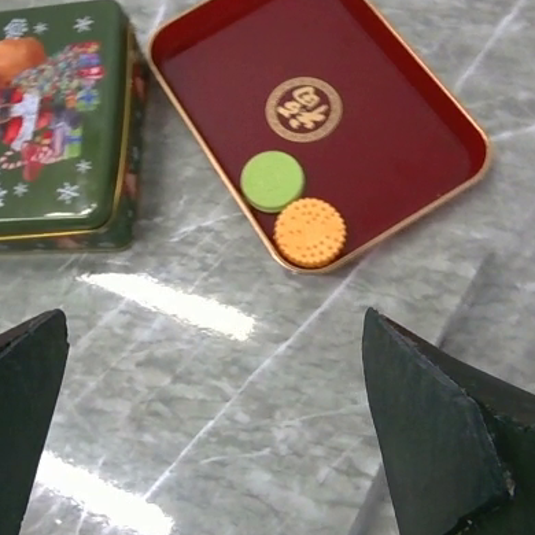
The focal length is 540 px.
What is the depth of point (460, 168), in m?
0.378
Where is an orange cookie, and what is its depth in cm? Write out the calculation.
Pixel: (309, 228)
Edge pixels: (275, 233), (345, 233)
Size in the image = 345 - 275 = 70 px
Physical size ~ 4.7 cm
Depth = focal length * physical size / size in the image = 540 * 4.7 / 70 = 36.3 cm
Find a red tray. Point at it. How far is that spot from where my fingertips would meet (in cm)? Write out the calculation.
Where the fingertips would meet: pixel (210, 326), depth ~ 14.9 cm
Red tray: pixel (394, 148), depth ~ 39.0 cm
Ahead = object depth - fingertip depth = 39.0 - 14.9 = 24.1 cm
Right of the fingertips ~ 12.4 cm
Down from the fingertips ~ -9.8 cm
Distance = sqrt(ahead**2 + right**2 + down**2) = sqrt(24.1**2 + 12.4**2 + (-9.8)**2) = 28.8 cm
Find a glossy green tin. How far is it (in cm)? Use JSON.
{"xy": [14, 151], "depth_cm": 36.1}
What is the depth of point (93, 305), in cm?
38.9
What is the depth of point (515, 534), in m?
0.068
